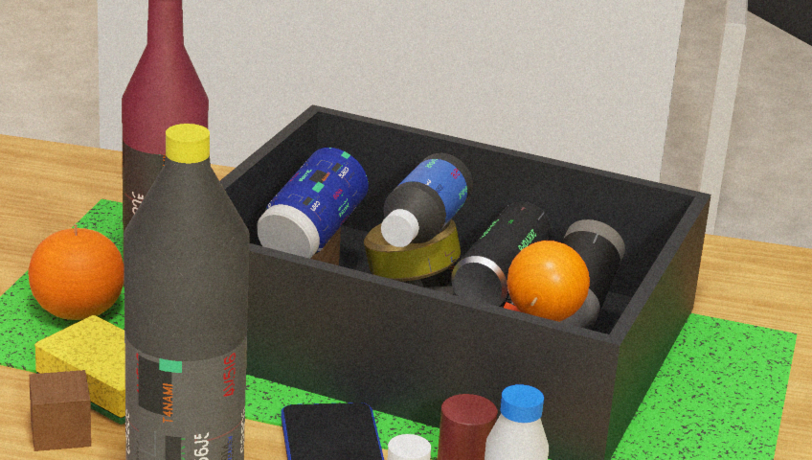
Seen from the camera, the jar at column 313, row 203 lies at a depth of 1.57 m.
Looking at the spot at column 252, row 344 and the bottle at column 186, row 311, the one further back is the spot at column 252, row 344.
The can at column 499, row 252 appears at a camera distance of 1.58 m.
